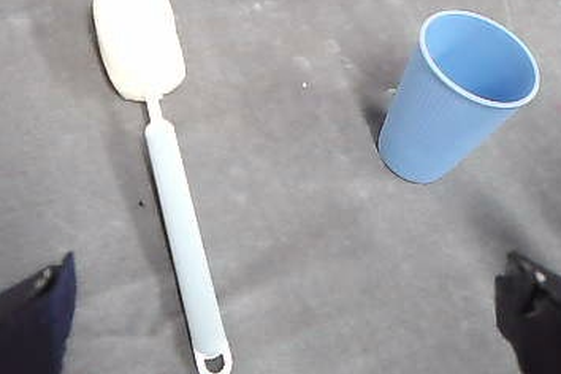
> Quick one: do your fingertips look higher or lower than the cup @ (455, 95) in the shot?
lower
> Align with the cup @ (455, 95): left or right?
right
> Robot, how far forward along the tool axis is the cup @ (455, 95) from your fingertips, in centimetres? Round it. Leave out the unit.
30
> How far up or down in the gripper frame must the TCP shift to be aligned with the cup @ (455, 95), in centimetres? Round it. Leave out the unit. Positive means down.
6
